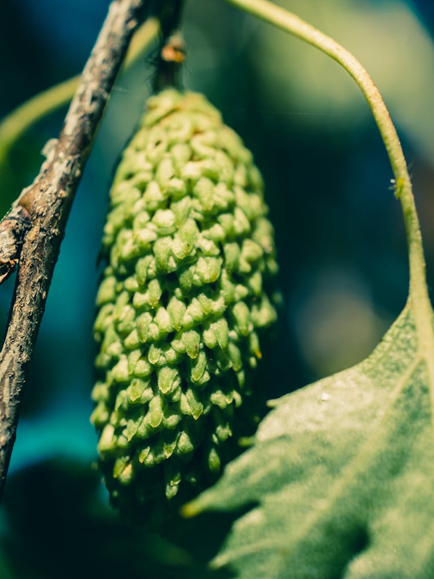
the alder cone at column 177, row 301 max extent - 2.4 cm
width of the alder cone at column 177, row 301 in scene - 1.0 cm
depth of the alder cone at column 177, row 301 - 5.3 cm
